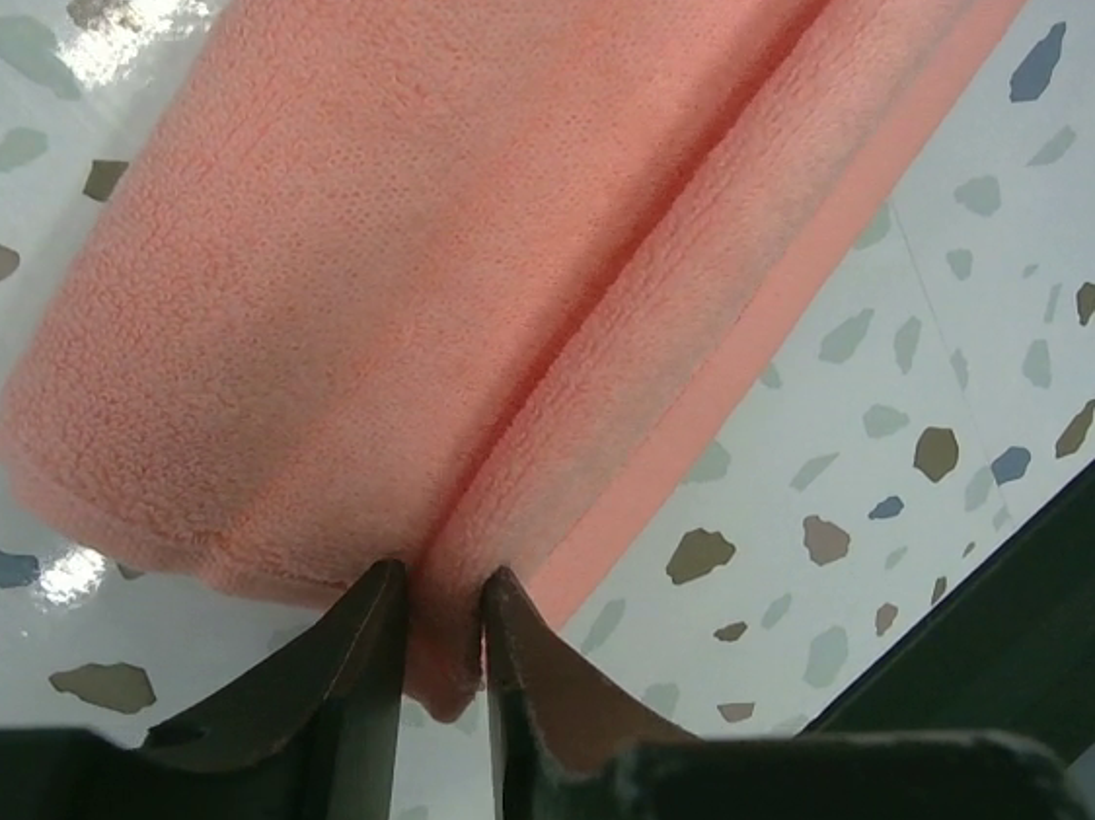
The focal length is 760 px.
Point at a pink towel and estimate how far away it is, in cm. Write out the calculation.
Pixel: (425, 291)
Edge pixels: (219, 22), (740, 392)
Apparent size = sqrt((740 - 219)^2 + (392 - 22)^2) = 639 px
Physical size: about 12.7 cm
Depth = focal length * physical size / apparent size = 760 * 12.7 / 639 = 15.1 cm
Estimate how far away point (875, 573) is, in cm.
21.7
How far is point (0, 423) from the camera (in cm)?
12.1
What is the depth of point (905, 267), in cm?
18.4
